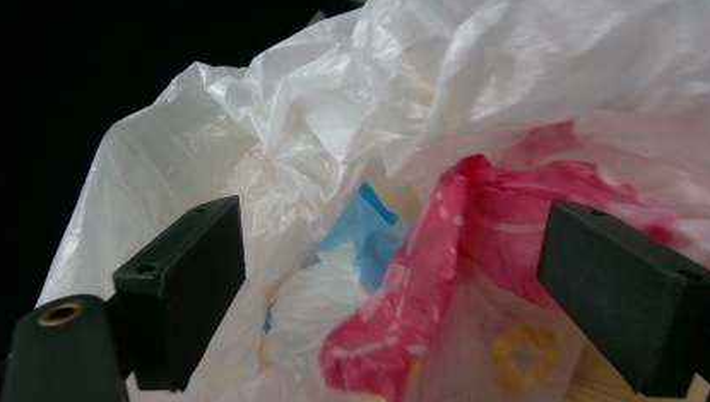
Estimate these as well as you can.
1. Work out whether pixel 599,387 or pixel 686,283 is the more distant one.
Pixel 599,387.
2. Quick sanity check: pixel 609,336 more than 1 in out from the camera?
Yes.
3. I'd like to know the distance between pixel 165,262 and pixel 609,336. I need it in inches. Roughly is fine.
4 in.
